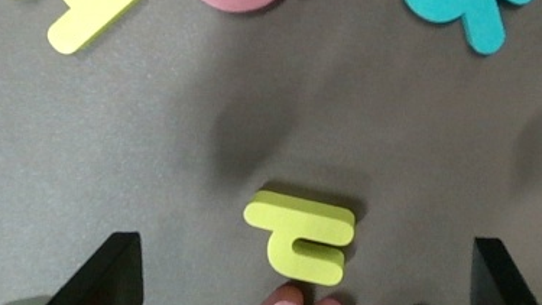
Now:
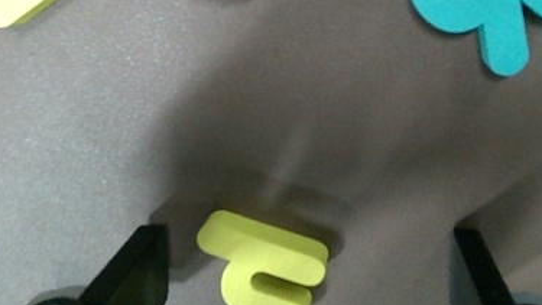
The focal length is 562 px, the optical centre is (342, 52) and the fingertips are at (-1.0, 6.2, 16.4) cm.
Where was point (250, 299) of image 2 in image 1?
[293, 262]
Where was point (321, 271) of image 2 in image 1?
[350, 233]
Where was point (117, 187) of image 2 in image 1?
[172, 179]
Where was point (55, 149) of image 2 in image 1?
[117, 152]
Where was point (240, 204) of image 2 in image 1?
[278, 183]
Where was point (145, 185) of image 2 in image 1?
[195, 175]
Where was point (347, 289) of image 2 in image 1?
[373, 247]
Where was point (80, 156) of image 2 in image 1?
[138, 156]
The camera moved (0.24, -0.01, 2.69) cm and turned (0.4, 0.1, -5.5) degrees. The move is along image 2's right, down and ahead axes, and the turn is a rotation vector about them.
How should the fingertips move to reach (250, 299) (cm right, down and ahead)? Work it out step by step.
Same point in image 1: (293, 262)
Lens distortion: small
Corrected for the turn = (293, 262) rotated by (-0.4, -0.1, 5.5) degrees = (272, 261)
Disparity in y = 261 - 299 = -38 px
Pixels from centre = 261 - 52 = 209 px
Depth = (focal length * move down - pixels from centre * move ahead) / disparity = (562 * (-0.01) - 209 * 2.69) / (-38) = (-5.62 - 562.21) / (-38) = -567.83 / (-38) = 14.9 cm
Right of the camera = (x - centre x) * depth / focal length = (250 - 342) * 14.9 / 562 = -2.4 cm
Down from the camera = (y - centre y) * depth / focal length = (299 - 52) * 14.9 / 562 = 6.5 cm
From the fingertips = (right, down, depth) - fingertips = (-2.4, 6.5, 14.9) - (-1.0, 6.2, 16.4) = (-1.4, 0.3, -1.5) cm
If I closed now, would that point be between the fingertips? yes
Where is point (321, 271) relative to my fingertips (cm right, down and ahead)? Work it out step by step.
Same point in image 1: (350, 233)
Lens distortion: small
Corrected for the turn = (350, 233) rotated by (-0.4, -0.1, 5.5) degrees = (331, 237)
Disparity in y = 237 - 271 = -34 px
Pixels from centre = 237 - 52 = 185 px
Depth = (focal length * move down - pixels from centre * move ahead) / disparity = (562 * (-0.01) - 185 * 2.69) / (-34) = (-5.62 - 497.65) / (-34) = -503.27 / (-34) = 14.8 cm
Right of the camera = (x - centre x) * depth / focal length = (321 - 342) * 14.8 / 562 = -0.6 cm
Down from the camera = (y - centre y) * depth / focal length = (271 - 52) * 14.8 / 562 = 5.8 cm
From the fingertips = (right, down, depth) - fingertips = (-0.6, 5.8, 14.8) - (-1.0, 6.2, 16.4) = (0.4, -0.4, -1.6) cm
If I closed now, would that point be between the fingertips? yes
